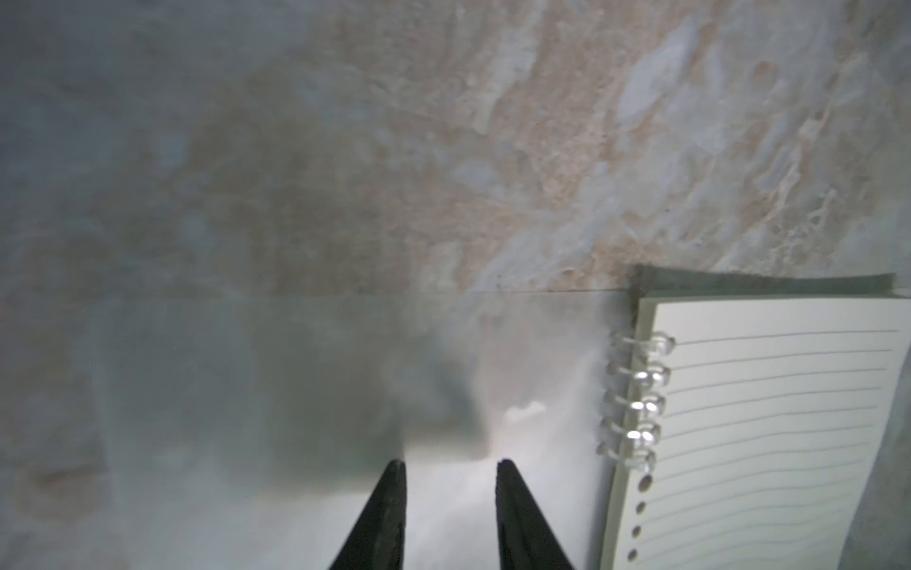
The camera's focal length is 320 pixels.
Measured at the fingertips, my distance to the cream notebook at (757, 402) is 0.130 metres.
